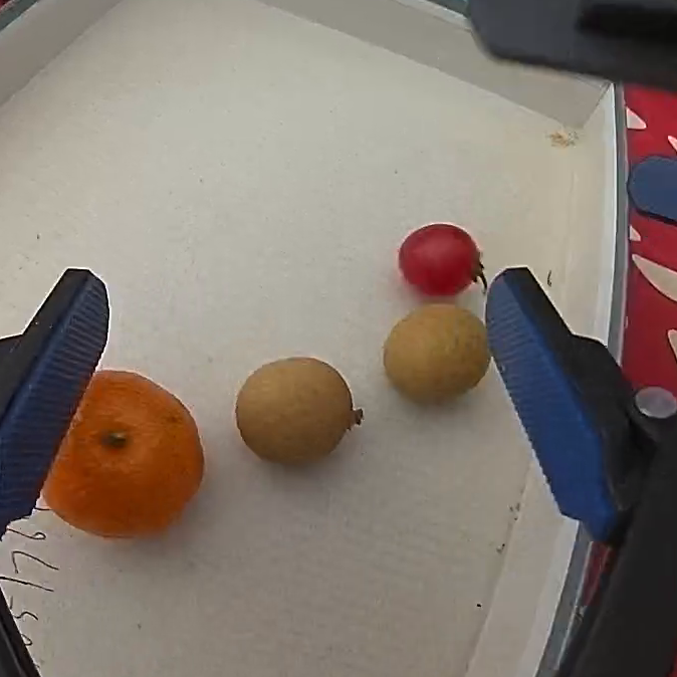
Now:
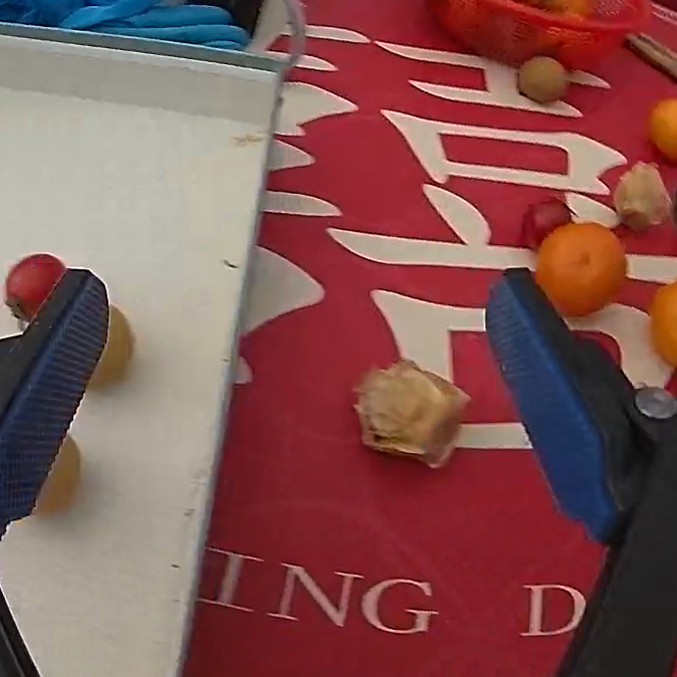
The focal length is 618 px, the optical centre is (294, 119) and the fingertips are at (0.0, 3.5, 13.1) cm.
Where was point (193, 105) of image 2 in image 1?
[507, 89]
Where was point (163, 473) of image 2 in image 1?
[477, 499]
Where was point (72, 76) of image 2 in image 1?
[380, 22]
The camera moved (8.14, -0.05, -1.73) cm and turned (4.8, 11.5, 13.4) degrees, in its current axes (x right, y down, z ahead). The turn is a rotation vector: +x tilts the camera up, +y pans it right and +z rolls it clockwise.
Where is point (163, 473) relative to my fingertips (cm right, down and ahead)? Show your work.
Same point in image 1: (477, 499)
Lens distortion: too large to triangulate
Depth ≈ 15.2 cm
Right of the camera ≈ -3.7 cm
Down from the camera ≈ 10.0 cm
Offset = (right, down, depth) - fingertips = (-3.7, 10.0, 15.2) - (0.0, 3.5, 13.1) = (-3.7, 6.5, 2.1) cm
Between the fingers? no
